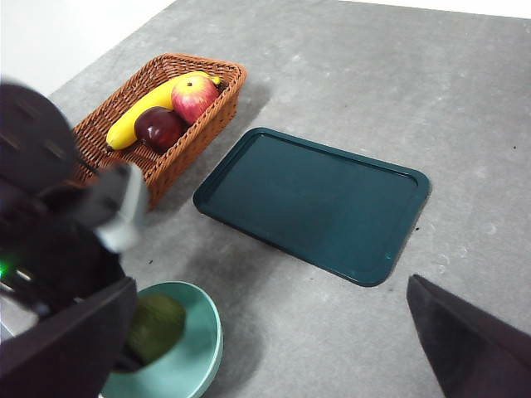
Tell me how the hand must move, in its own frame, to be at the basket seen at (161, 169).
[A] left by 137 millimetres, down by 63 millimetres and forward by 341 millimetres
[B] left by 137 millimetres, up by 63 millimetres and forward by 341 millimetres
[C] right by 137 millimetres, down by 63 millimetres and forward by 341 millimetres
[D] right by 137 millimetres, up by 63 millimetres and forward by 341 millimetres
A
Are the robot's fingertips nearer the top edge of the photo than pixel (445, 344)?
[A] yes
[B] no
A
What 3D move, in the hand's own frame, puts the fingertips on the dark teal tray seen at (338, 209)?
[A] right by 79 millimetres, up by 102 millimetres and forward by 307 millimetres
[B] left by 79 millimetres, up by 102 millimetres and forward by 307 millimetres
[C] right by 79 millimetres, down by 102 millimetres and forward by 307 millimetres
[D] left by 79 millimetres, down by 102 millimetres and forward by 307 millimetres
C
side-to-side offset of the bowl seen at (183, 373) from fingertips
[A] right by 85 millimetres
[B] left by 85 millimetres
B
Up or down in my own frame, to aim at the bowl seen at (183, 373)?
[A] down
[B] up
A
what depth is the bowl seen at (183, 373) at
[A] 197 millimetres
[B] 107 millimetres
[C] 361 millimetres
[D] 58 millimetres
C
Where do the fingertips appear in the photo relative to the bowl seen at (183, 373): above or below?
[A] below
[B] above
B
